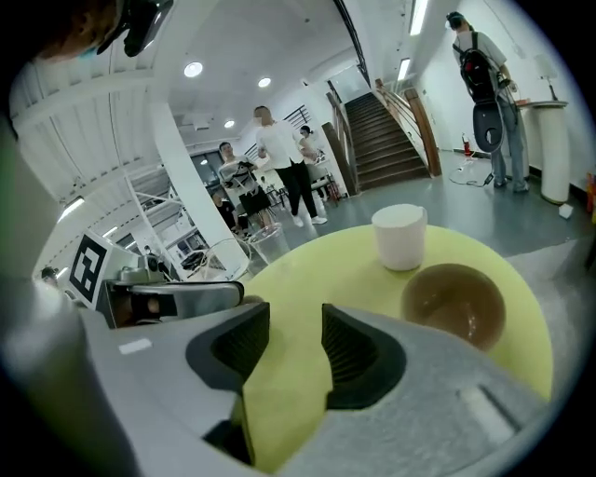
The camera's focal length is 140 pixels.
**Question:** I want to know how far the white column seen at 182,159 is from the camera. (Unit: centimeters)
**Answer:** The white column seen at 182,159 sits about 114.5 cm away.

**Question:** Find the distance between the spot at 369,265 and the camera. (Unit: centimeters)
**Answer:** I'd estimate 25.4 cm.

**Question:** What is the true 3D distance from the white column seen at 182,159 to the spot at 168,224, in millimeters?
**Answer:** ~1757 mm

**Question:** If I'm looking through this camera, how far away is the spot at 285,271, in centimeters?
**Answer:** I'd estimate 37.2 cm.

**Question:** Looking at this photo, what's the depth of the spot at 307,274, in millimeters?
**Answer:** Roughly 321 mm.

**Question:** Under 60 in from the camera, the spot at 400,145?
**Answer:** no

